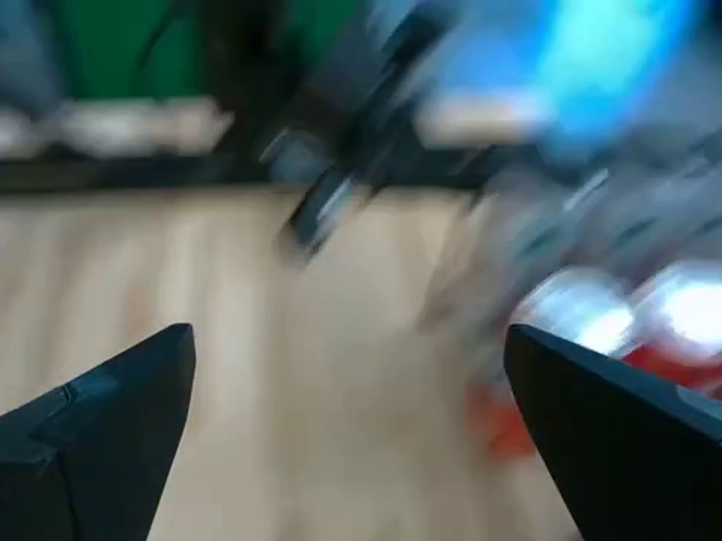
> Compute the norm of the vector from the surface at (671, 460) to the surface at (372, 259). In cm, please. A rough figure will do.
Around 44cm, point to point.
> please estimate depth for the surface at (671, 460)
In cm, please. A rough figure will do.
7cm, roughly.
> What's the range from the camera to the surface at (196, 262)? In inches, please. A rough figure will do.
Close to 19in.
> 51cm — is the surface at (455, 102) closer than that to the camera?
no
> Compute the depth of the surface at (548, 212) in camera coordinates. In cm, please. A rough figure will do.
About 30cm from the camera.
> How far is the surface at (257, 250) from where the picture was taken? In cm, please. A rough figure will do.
50cm, roughly.
